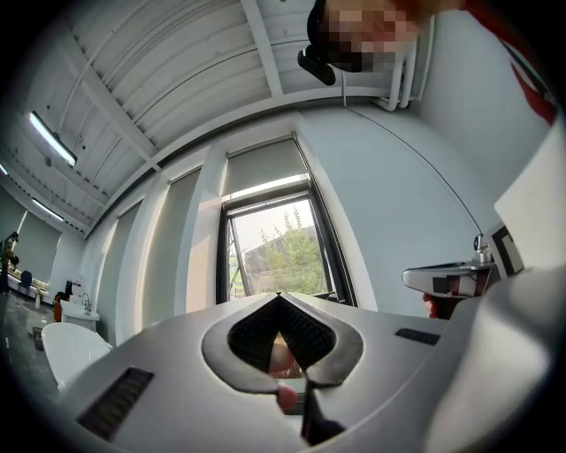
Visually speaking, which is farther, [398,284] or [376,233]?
[376,233]

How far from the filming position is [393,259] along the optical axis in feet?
1.287

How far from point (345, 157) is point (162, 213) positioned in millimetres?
1753

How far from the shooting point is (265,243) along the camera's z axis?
3.403 feet

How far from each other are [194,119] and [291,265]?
70.05 inches

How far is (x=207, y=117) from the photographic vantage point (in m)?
1.075

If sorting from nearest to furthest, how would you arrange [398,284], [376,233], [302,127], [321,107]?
1. [398,284]
2. [376,233]
3. [302,127]
4. [321,107]

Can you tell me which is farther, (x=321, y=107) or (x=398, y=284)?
(x=321, y=107)

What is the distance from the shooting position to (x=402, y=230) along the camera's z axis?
42.7 cm

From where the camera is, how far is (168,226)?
1.053 metres

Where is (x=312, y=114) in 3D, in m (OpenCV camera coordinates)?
(0.291, -1.041, 1.003)

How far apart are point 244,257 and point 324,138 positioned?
1.067m

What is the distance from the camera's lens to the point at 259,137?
45.69 inches

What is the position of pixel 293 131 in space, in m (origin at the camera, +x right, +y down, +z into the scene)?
(0.118, -0.942, 1.146)

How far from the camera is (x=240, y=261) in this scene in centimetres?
103.1

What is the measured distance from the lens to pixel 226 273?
802 mm

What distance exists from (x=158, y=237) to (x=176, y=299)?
92.0 cm

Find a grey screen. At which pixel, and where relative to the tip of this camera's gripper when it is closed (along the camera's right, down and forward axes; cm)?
[263, 167], offset (-15.3, -55.4, 95.6)

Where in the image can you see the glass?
(279,252)
